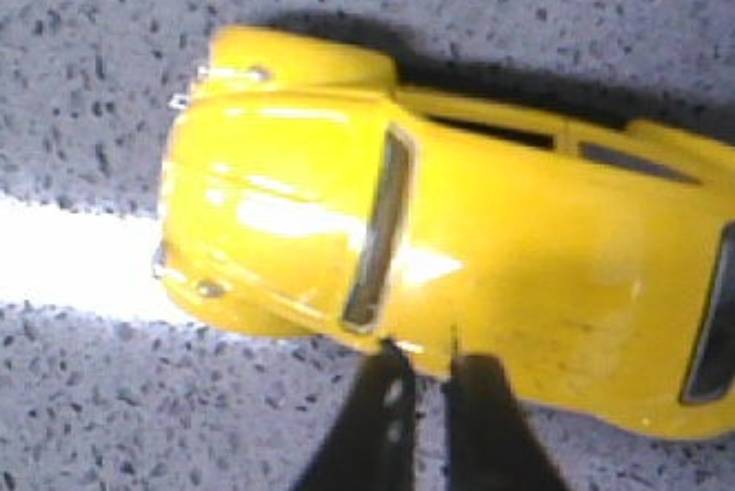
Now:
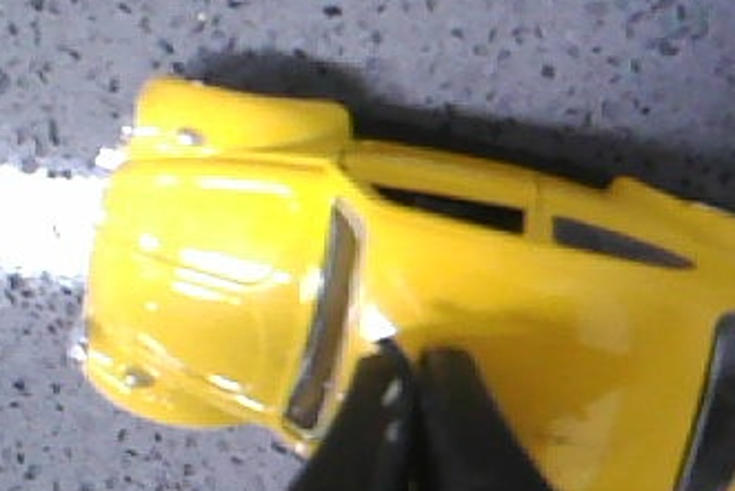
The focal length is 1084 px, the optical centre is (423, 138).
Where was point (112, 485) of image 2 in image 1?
[146, 390]
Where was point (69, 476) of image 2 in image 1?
[108, 382]
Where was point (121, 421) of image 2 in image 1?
[155, 331]
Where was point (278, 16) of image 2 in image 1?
out of view
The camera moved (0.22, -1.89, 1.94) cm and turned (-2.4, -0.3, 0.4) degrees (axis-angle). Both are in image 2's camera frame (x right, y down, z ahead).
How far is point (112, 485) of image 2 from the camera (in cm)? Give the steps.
In image 1: (146, 390)
Lens distortion: small
Corrected for the turn = (146, 390) rotated by (2.4, 0.3, -0.4) degrees = (156, 344)
Parallax in y = 344 - 485 = -141 px
Pixels from centre = 344 - 138 = 206 px
Depth = (focal length × move down - pixels from centre × move ahead) / parallax = (1084 × (-1.89) - 206 × 1.94) / (-141) = (-2048.76 - 399.64) / (-141) = -2448.4 / (-141) = 17.4 cm
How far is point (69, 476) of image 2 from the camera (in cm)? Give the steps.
In image 1: (108, 382)
Lens distortion: small
Corrected for the turn = (108, 382) rotated by (2.4, 0.3, -0.4) degrees = (118, 337)
Parallax in y = 337 - 476 = -139 px
Pixels from centre = 337 - 138 = 199 px
Depth = (focal length × move down - pixels from centre × move ahead) / parallax = (1084 × (-1.89) - 199 × 1.94) / (-139) = (-2048.76 - 386.06) / (-139) = -2434.82 / (-139) = 17.5 cm
